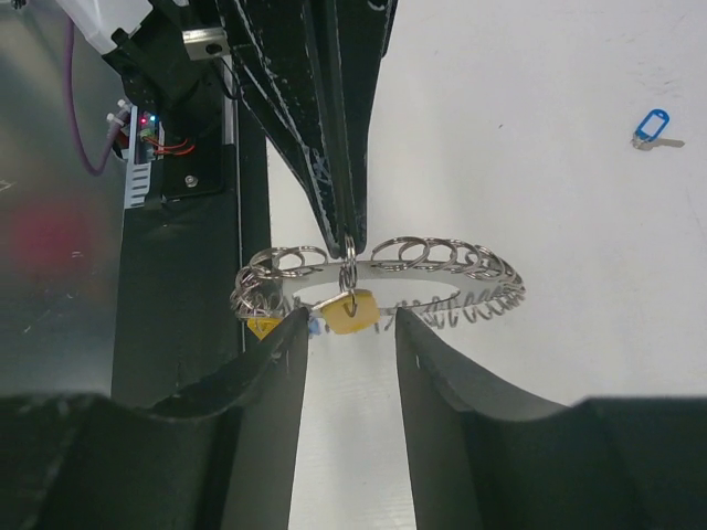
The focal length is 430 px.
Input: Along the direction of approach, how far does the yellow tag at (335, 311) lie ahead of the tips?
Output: 0.5 in.
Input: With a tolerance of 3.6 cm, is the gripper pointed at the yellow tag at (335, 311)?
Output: Yes.
